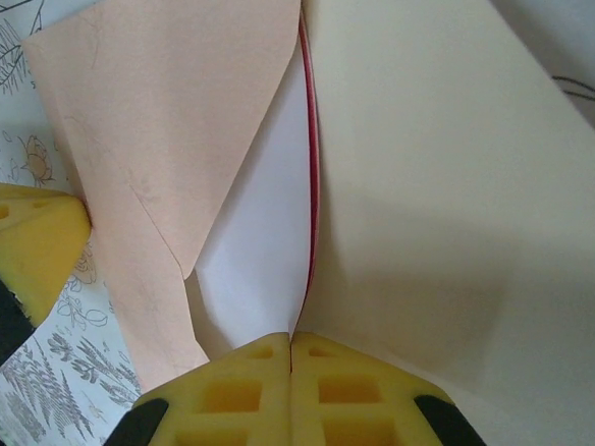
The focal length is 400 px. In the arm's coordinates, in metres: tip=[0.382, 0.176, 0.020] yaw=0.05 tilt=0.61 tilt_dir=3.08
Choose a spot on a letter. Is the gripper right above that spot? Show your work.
Letter: pixel (262, 232)
Where the gripper would land: (307, 334)
Offset right in the image: about -0.012 m
Offset up in the image: about 0.026 m
Image right, in the arm's axes = (cos(yaw), sin(yaw)) = (cos(0.05), sin(0.05)) = (0.999, 0.050)
Image up, in the arm's axes = (-sin(yaw), cos(yaw)) = (-0.050, 0.999)
Move = offset right * image right + offset up * image up = -0.012 * (0.999, 0.050) + 0.026 * (-0.050, 0.999) = (-0.013, 0.025) m
New position = tip + move = (0.382, 0.176) + (-0.013, 0.025) = (0.369, 0.201) m
Length of the move = sqrt((-0.013)^2 + 0.025^2) = 0.028 m
Lined up (within 0.02 m)? 0.028 >= 0.02, so no
